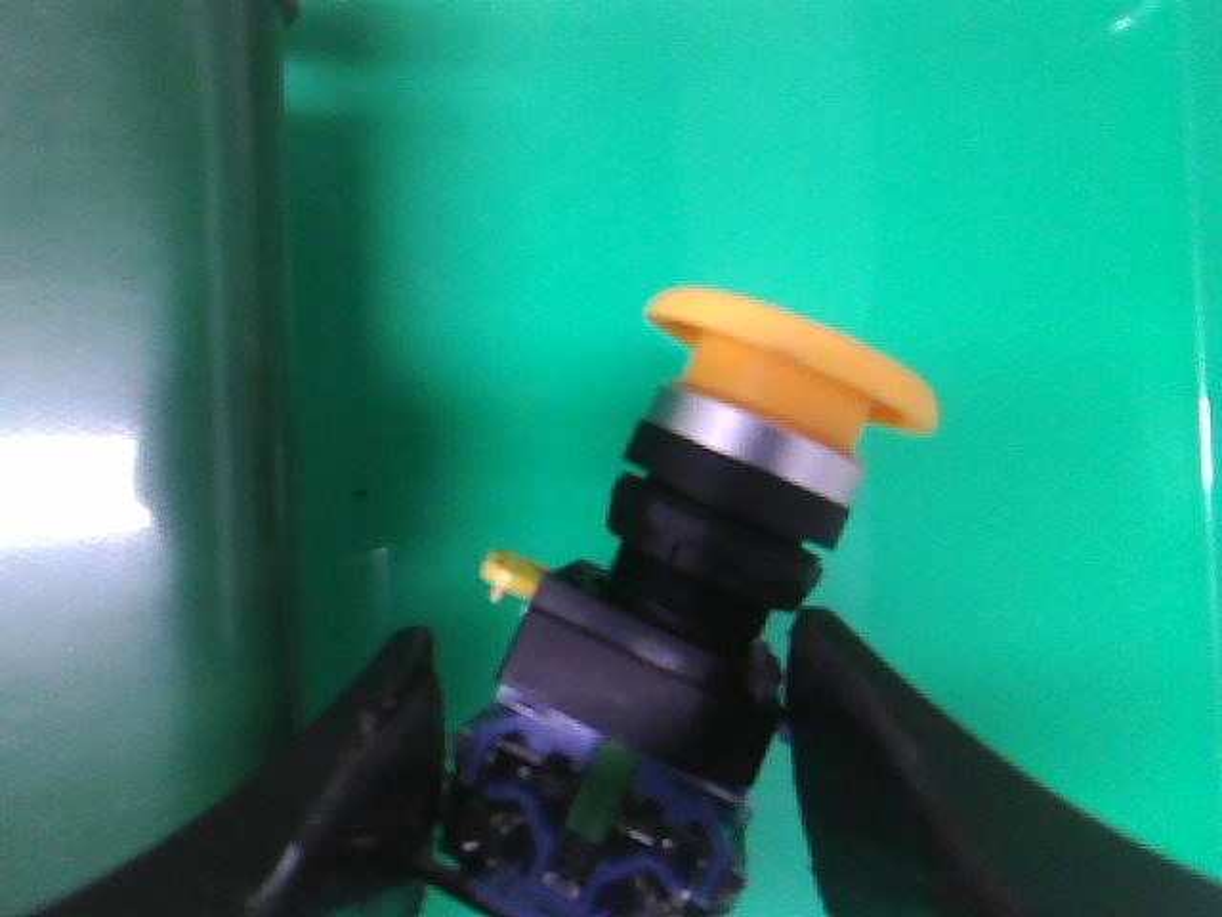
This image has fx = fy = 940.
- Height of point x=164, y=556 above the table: 2.1 inches
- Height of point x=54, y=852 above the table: 2.1 inches
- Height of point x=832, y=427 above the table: 2.8 inches
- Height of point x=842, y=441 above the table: 2.8 inches
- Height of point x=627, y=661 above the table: 2.8 inches
